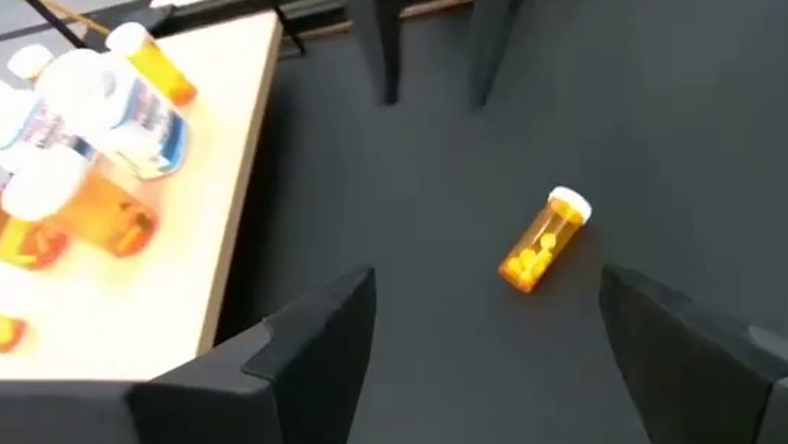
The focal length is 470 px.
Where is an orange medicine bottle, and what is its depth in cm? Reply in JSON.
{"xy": [563, 216], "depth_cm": 27.3}
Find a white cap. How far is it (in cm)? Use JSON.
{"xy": [32, 58], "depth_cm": 34.6}
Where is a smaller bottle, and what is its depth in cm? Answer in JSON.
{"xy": [129, 42], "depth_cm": 32.9}
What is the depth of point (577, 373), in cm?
25.1
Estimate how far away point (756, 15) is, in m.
0.340
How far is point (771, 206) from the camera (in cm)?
27.0
